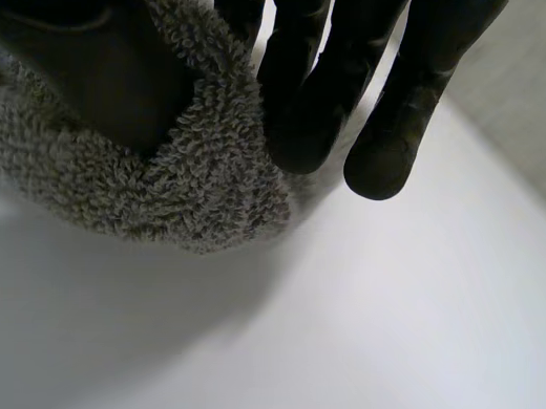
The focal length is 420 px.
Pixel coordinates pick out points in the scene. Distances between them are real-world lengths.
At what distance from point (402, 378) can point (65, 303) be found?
18.9cm

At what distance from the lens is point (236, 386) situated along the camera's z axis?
16.9cm

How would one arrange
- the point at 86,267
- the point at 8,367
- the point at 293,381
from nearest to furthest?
the point at 8,367
the point at 86,267
the point at 293,381

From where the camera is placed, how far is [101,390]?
0.132 meters

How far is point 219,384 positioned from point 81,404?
55mm

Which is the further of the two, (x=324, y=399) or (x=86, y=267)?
(x=324, y=399)

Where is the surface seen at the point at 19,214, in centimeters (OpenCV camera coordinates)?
(-8.9, 0.4, 13.9)

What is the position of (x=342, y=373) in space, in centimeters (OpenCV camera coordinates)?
(3.5, 8.7, 21.5)

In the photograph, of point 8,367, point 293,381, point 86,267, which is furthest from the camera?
point 293,381

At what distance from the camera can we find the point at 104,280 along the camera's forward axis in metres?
0.153

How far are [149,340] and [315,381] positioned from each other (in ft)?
0.288

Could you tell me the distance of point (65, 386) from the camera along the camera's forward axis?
126 mm

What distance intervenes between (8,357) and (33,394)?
0.014 metres

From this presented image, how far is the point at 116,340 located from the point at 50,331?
0.023m

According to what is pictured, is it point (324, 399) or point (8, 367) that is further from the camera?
point (324, 399)

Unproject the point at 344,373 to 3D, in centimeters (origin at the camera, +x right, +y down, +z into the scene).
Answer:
(3.7, 8.7, 21.5)

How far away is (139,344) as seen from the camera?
15.0 centimetres

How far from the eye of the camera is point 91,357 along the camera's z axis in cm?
13.6

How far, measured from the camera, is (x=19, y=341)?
124 mm

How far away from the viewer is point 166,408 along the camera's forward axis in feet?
0.474

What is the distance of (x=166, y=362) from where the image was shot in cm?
15.4
